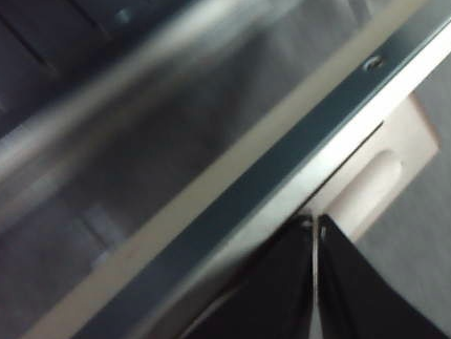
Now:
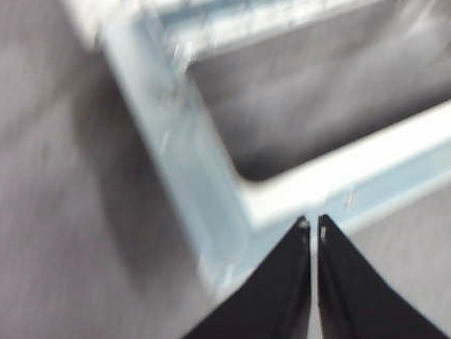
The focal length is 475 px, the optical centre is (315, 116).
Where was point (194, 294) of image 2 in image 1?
out of view
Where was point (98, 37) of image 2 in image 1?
out of view
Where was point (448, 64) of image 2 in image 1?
hidden
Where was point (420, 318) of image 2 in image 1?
on the gripper
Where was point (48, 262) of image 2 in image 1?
out of view
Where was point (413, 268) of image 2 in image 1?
out of view
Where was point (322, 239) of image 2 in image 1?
on the gripper
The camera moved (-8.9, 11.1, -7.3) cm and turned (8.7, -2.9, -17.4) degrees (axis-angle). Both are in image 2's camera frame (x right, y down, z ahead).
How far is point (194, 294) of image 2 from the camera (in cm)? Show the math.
Match in image 1: out of view, so can't triangulate
Estimated depth ≈ 26.6 cm
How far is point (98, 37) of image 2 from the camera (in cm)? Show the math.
Match in image 1: out of view, so can't triangulate
Estimated depth ≈ 27.7 cm
